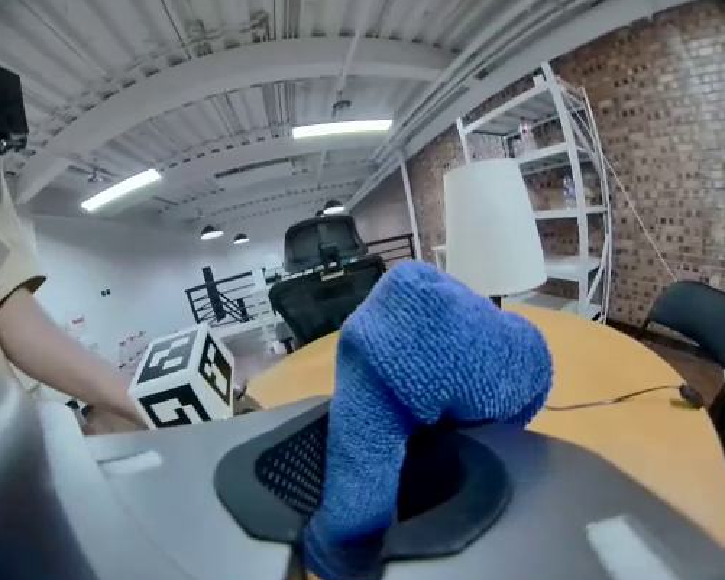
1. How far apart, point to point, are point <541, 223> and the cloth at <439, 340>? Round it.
Roughly 2.4 m in a straight line.
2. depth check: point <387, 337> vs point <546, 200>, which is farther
Point <546, 200> sits farther back.
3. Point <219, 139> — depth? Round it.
Roughly 2.3 m from the viewpoint.
